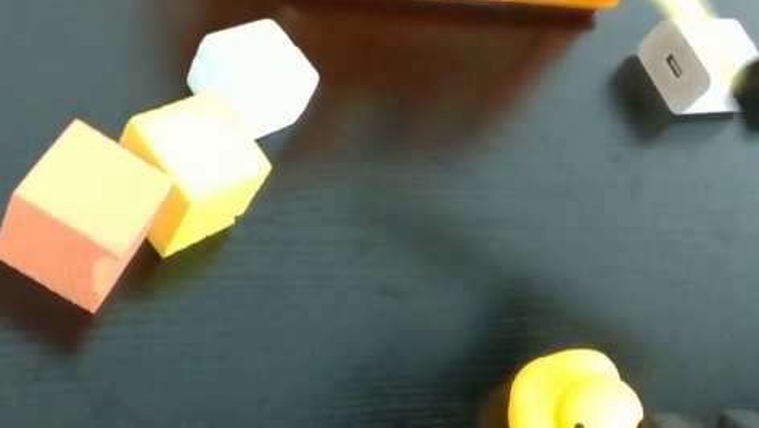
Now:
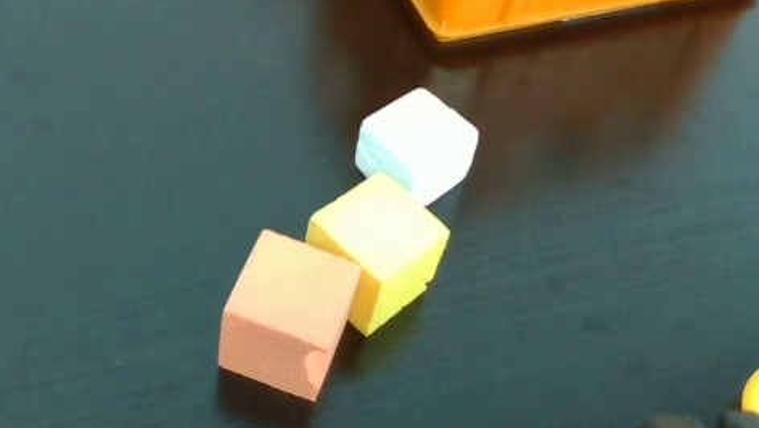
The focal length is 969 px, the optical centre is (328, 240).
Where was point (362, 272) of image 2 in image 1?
[173, 188]
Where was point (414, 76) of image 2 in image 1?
[264, 8]
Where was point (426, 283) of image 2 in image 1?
[236, 217]
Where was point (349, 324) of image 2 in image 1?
[148, 239]
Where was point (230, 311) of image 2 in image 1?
[20, 196]
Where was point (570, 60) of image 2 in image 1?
[418, 34]
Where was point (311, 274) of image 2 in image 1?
[118, 176]
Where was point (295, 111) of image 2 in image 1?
[133, 12]
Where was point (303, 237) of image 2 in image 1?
[117, 137]
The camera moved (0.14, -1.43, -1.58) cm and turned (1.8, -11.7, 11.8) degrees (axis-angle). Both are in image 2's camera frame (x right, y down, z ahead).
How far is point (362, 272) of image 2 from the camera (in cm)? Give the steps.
Match in image 1: (173, 188)
Lens distortion: small
With the camera's turn undone = (173, 188) rotated by (-1.8, 11.7, -11.8) degrees = (367, 231)
Disparity in y = 231 - 272 = -41 px
Pixels from centre = 231 - 240 = -9 px
Depth = (focal length * move down - pixels from centre * move ahead) / disparity = (969 * (-1.43) - (-9) * (-1.58)) / (-41) = (-1385.67 - 14.22) / (-41) = -1399.89 / (-41) = 34.1 cm
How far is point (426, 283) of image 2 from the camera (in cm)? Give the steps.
Match in image 1: (236, 217)
Lens distortion: small
With the camera's turn undone = (236, 217) rotated by (-1.8, 11.7, -11.8) degrees = (434, 246)
Disparity in y = 246 - 283 = -37 px
Pixels from centre = 246 - 240 = 6 px
Depth = (focal length * move down - pixels from centre * move ahead) / disparity = (969 * (-1.43) - 6 * (-1.58)) / (-37) = (-1385.67 - (-9.48)) / (-37) = -1376.19 / (-37) = 37.2 cm
